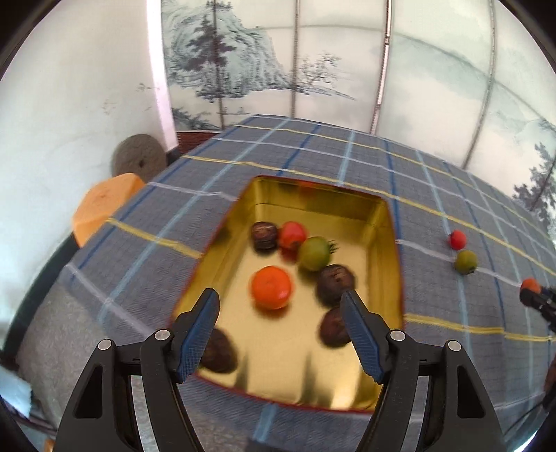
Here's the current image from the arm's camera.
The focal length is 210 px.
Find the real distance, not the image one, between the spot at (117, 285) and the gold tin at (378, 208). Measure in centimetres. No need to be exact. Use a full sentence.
Between the spot at (117, 285) and the gold tin at (378, 208), the distance is 34 centimeters.
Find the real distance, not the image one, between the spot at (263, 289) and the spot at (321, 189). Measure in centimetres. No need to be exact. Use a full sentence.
Between the spot at (263, 289) and the spot at (321, 189), the distance is 15 centimeters.
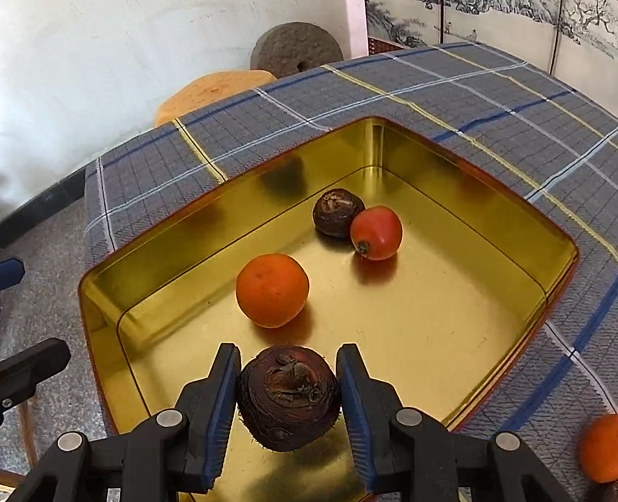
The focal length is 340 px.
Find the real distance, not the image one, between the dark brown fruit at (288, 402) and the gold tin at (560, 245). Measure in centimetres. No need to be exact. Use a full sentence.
Between the dark brown fruit at (288, 402) and the gold tin at (560, 245), the distance is 17 centimeters.
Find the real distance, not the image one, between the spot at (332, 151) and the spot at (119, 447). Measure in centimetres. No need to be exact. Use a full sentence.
Between the spot at (332, 151) and the spot at (119, 447), the distance is 22 centimeters.
